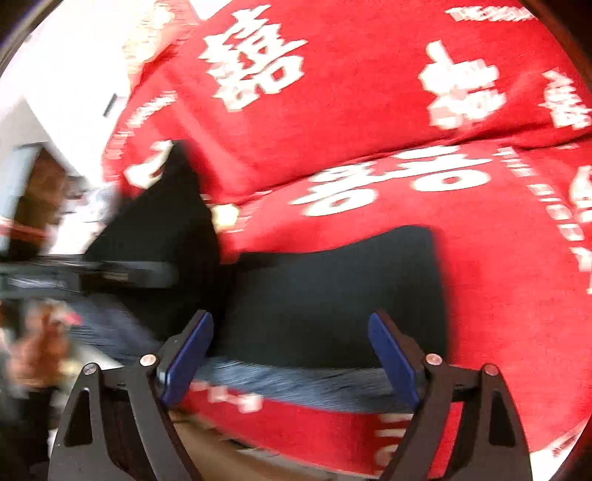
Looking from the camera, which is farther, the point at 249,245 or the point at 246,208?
the point at 246,208

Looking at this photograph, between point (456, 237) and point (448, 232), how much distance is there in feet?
0.042

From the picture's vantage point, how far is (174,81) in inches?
17.22

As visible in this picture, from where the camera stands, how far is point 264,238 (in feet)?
1.363

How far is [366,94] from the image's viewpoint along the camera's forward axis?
1.077 ft

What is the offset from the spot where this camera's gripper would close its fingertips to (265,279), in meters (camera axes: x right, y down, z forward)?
(-0.033, -0.002, 0.155)

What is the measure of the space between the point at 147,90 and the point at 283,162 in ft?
1.679

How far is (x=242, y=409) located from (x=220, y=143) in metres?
0.563

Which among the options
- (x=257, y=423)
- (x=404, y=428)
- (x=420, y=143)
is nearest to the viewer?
(x=404, y=428)

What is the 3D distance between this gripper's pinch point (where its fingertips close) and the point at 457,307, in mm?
165

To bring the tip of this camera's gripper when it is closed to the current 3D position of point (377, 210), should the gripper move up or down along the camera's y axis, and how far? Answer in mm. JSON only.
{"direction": "up", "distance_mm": 97}

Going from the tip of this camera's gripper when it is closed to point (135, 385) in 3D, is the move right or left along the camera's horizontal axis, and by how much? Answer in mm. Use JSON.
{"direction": "left", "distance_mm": 53}

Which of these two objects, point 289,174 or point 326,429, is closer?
point 326,429

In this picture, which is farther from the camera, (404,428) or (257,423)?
(257,423)

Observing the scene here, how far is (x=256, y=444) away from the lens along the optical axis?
0.642ft

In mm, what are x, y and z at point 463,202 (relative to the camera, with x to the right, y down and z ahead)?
(236, -68, 242)

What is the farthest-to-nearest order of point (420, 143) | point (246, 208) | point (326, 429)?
point (246, 208)
point (420, 143)
point (326, 429)

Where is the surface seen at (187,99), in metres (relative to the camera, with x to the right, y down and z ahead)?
(-0.281, -0.414, 0.470)

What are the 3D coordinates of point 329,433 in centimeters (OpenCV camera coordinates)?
(3.8, 17.8, 16.9)

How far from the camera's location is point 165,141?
567mm

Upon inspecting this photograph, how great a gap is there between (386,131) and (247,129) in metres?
0.300

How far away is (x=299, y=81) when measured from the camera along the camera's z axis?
0.356 metres

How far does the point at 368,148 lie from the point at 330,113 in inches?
4.13

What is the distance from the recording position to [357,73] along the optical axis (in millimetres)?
308

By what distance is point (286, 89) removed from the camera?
1.231 feet

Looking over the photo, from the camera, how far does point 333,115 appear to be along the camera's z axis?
379 mm

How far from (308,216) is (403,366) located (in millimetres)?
339
